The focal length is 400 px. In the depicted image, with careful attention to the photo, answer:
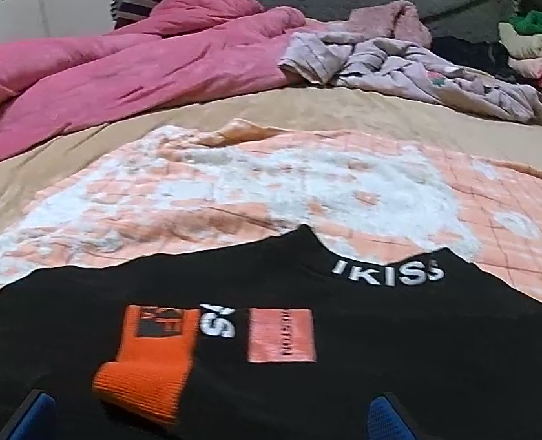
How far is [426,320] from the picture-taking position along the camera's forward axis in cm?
26.0

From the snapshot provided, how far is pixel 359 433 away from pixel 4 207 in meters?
0.52

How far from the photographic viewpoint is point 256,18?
51.78 inches

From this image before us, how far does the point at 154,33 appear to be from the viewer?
1525 mm

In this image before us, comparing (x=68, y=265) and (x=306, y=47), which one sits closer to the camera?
(x=68, y=265)

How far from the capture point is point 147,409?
18.4 centimetres

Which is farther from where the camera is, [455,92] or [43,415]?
[455,92]

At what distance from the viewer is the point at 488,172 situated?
0.54 metres

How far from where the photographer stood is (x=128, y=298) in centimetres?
27.5

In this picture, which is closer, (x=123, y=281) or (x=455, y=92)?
(x=123, y=281)

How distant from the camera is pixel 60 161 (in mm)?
612

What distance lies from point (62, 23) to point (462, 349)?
9.713ft

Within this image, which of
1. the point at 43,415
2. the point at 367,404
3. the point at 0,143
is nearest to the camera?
the point at 43,415

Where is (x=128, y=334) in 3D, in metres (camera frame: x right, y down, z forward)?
(-0.092, 0.072, 0.236)

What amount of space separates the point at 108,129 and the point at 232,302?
0.61 m

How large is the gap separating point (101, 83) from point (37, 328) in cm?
72.4

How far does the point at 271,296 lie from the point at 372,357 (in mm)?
87

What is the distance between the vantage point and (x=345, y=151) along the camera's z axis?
1.782 feet

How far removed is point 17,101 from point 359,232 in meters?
0.78

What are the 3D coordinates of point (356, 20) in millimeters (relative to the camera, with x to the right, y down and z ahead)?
(389, -872, 1543)

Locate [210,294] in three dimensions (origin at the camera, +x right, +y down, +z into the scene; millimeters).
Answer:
(-44, 53, 281)

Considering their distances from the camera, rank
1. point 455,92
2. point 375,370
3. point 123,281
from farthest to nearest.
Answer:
1. point 455,92
2. point 123,281
3. point 375,370

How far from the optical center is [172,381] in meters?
0.19
